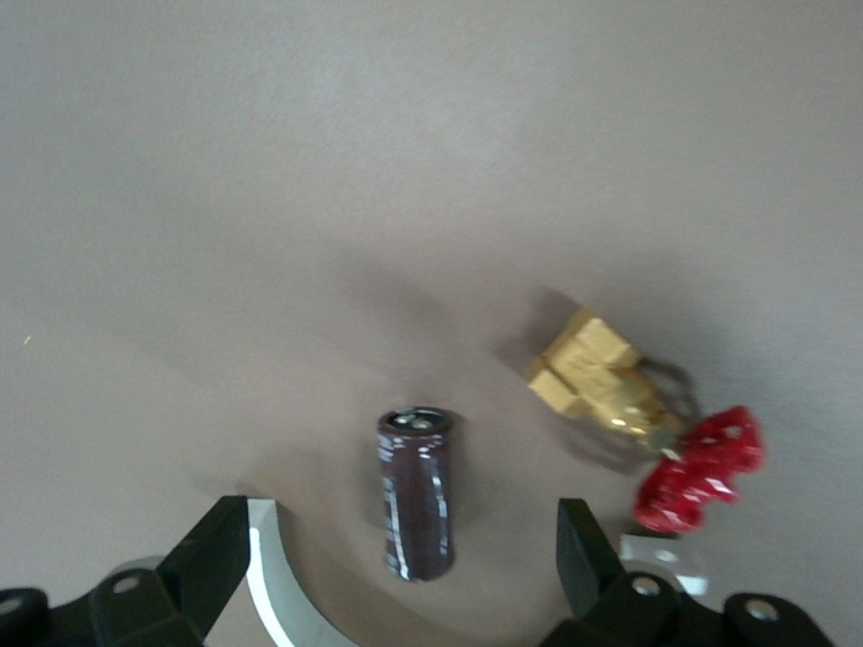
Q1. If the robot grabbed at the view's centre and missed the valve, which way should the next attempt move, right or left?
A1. right

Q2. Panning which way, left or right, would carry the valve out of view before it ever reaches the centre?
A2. left

